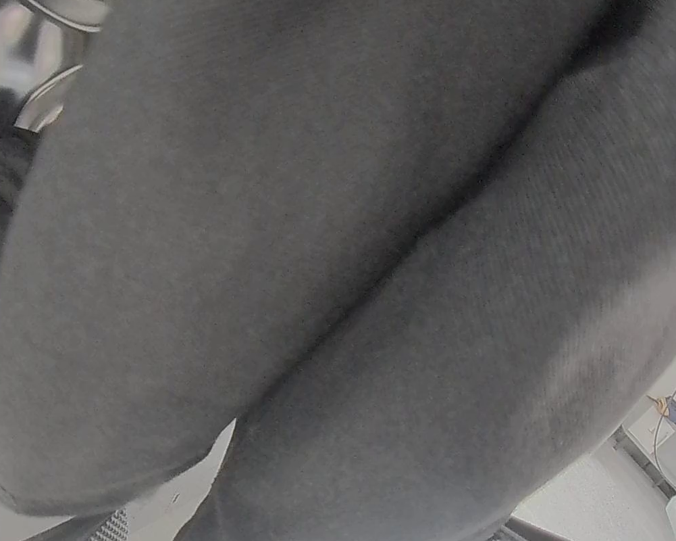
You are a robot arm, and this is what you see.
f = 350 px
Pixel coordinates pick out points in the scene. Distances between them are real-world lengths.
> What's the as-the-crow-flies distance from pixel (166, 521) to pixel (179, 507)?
1.0 in
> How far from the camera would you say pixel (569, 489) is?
40.5 in
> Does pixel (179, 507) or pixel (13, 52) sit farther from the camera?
pixel (179, 507)
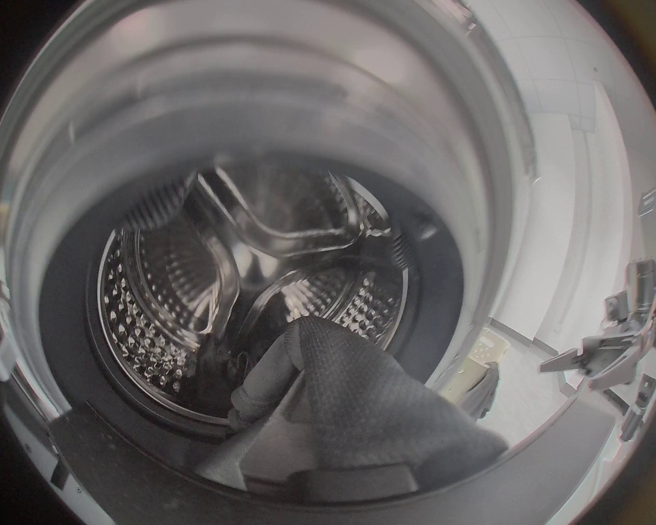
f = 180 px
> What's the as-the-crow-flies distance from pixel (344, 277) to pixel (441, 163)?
15.3 in
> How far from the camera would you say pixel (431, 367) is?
5.9 in
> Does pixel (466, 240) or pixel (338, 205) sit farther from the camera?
pixel (338, 205)
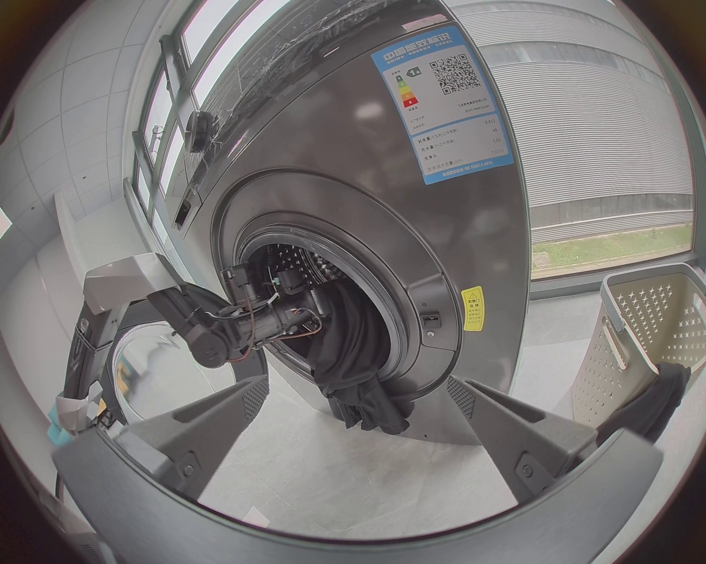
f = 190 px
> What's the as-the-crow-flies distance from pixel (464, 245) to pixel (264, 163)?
8.1 in
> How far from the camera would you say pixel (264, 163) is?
6.6 in
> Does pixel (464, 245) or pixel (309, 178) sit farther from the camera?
pixel (309, 178)
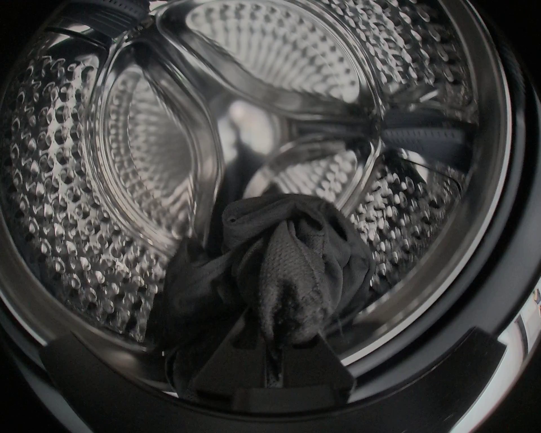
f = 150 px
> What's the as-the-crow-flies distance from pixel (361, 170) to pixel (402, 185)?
3.4 in
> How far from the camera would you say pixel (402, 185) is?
7.7 in
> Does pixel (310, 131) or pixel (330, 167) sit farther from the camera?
pixel (330, 167)
